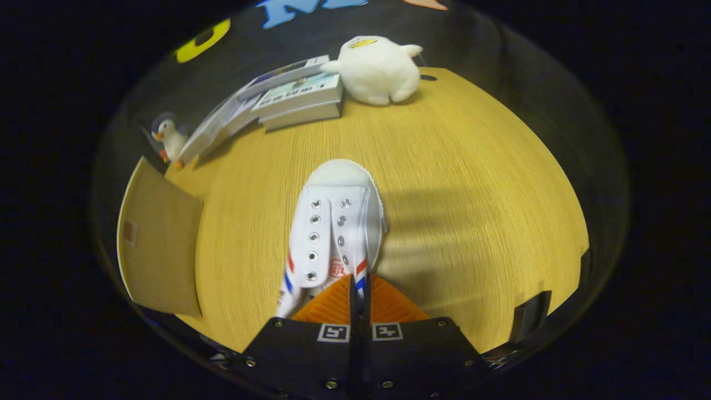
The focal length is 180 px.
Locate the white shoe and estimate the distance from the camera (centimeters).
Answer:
(333, 222), 15.3 centimeters

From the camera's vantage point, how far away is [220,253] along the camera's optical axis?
0.22 meters

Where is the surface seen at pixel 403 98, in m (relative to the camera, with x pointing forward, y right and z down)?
(0.267, 0.079, -0.225)

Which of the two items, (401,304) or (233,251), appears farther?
(233,251)

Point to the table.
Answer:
[471,183]

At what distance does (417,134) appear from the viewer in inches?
9.48

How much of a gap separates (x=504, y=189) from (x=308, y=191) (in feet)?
0.78

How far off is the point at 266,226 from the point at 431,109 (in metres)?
0.34

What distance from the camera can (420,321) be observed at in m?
0.07

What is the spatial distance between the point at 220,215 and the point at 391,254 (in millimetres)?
297

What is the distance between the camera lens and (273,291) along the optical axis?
0.600ft

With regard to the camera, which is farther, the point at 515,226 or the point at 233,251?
the point at 233,251

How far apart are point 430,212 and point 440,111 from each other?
0.710ft

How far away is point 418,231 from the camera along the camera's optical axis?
18.7 cm

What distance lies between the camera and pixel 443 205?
19.2 cm

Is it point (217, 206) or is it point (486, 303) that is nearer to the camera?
point (486, 303)

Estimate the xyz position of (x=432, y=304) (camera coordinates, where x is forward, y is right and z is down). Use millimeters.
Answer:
(152, 74, 114)

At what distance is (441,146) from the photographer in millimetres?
223

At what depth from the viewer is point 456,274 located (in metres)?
0.16
